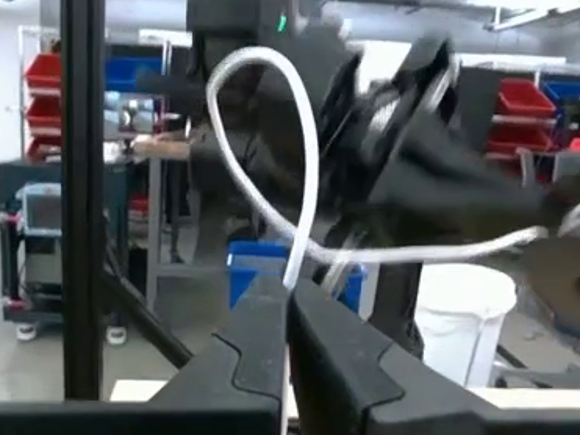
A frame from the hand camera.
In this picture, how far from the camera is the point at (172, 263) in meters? 2.58
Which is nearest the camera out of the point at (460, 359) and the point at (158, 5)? point at (460, 359)
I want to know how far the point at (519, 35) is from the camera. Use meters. 5.08
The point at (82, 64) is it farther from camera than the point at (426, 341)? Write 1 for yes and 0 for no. 0
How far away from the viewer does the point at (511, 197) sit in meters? 0.24
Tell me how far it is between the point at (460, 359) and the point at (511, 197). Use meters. 1.61
